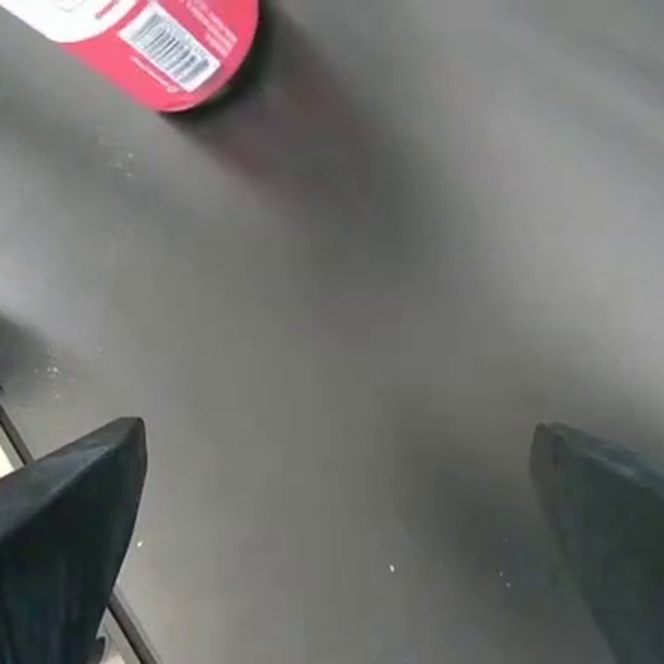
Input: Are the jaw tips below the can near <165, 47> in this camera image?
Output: yes
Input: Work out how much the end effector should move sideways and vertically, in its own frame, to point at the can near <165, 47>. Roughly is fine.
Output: left by 5 cm / up by 8 cm
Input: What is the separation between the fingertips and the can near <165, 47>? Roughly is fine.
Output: 16 cm
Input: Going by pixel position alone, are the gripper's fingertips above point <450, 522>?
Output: yes
